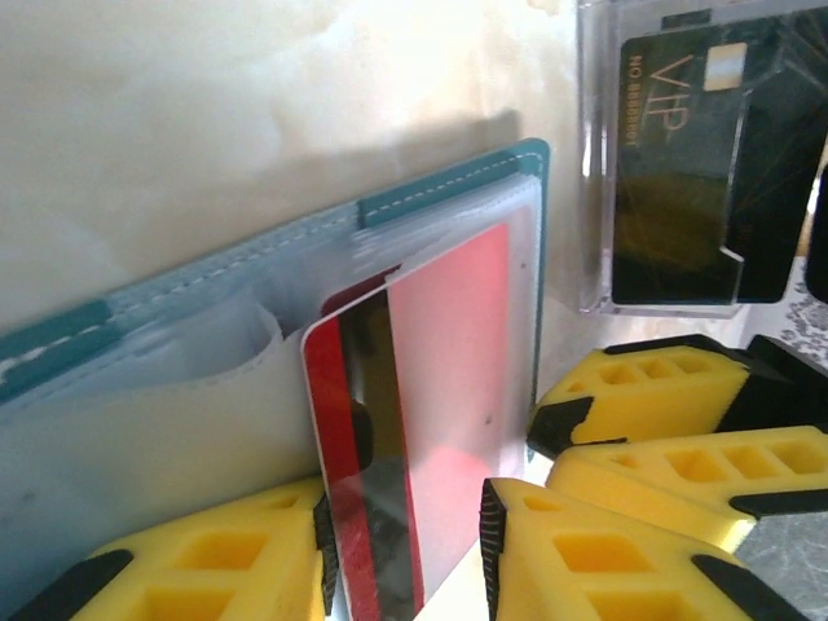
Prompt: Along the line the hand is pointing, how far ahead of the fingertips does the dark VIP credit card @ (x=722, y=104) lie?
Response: Depth-wise, along the approach, the dark VIP credit card @ (x=722, y=104) lies in front of the fingers by 8.1 centimetres.

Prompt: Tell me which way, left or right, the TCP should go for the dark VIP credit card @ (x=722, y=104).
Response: Aligning the TCP with the dark VIP credit card @ (x=722, y=104) requires a shift to the right.

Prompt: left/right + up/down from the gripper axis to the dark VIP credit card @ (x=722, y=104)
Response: In the gripper frame, pointing the fingers straight at the dark VIP credit card @ (x=722, y=104) calls for a shift of 8.6 centimetres to the right and 6.3 centimetres up.

